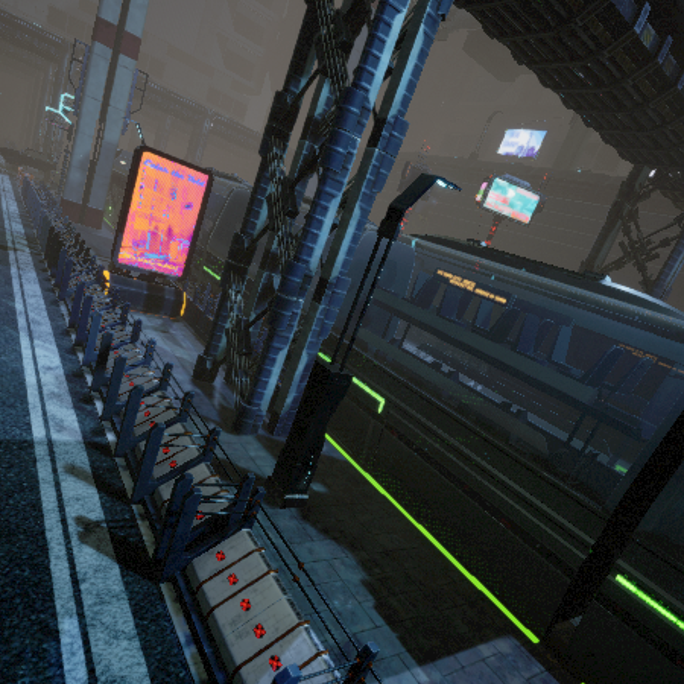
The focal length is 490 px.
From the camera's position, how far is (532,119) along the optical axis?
59.1 metres

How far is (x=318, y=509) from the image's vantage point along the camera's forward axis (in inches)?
324

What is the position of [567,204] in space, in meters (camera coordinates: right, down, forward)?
(15.11, -9.10, 34.63)

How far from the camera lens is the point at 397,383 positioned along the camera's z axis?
33.3ft

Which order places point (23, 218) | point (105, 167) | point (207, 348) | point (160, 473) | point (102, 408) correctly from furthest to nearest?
point (105, 167), point (23, 218), point (207, 348), point (102, 408), point (160, 473)

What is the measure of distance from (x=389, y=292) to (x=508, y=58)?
42622mm

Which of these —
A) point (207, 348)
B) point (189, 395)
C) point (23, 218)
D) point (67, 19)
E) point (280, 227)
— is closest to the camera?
point (189, 395)

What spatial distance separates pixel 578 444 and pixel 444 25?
3483cm

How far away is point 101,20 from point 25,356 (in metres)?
22.9

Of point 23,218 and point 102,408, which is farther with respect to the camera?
point 23,218

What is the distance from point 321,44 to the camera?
965cm

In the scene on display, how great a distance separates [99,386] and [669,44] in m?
15.0

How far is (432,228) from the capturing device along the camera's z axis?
44.0 metres

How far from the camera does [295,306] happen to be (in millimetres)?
9391

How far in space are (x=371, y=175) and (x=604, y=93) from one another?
27.9ft

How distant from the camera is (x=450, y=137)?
65.2 m

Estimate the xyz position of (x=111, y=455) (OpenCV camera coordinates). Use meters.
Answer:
(-3.72, 1.84, 7.50)

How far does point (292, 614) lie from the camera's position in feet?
15.6

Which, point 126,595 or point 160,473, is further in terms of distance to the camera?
point 160,473

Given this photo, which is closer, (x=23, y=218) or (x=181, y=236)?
(x=181, y=236)

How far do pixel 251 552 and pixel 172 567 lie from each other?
3.08 feet

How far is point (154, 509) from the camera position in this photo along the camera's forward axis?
6.36m

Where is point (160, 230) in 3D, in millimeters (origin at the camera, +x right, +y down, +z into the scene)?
(-8972, -5382, 23882)
